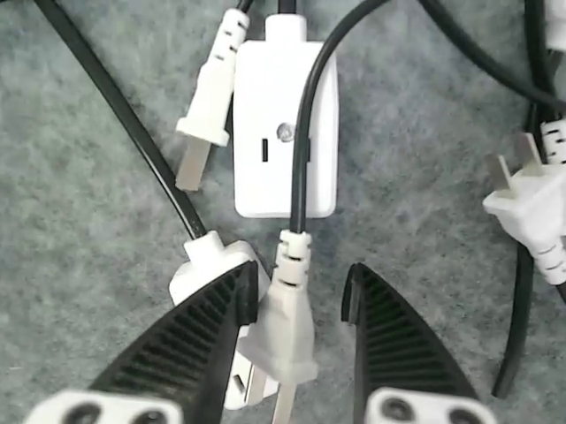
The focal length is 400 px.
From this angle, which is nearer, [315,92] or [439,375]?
[439,375]

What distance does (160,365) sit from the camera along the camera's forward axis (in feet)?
0.280

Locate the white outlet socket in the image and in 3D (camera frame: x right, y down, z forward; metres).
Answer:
(285, 133), at (-0.002, -0.022, 0.113)

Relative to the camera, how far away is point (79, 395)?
7.3 cm

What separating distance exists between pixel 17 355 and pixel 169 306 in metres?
0.057

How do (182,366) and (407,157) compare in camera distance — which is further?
(407,157)

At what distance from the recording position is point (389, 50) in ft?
0.415

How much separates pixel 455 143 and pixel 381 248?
44 mm

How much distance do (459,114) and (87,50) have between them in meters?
0.118

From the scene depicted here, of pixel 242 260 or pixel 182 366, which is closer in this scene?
pixel 182 366

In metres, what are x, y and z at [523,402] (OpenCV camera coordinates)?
(0.093, 0.076, 0.159)

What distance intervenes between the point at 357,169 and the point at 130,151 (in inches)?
2.94

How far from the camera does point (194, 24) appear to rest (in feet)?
0.400

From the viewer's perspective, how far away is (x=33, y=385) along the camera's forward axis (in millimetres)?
144

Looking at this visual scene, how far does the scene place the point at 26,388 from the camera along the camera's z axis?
14.4 centimetres

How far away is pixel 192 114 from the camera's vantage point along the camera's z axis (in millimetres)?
110

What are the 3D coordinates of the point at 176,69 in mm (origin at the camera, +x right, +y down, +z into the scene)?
(-36, -45, 124)

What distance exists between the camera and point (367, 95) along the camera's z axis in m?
0.129
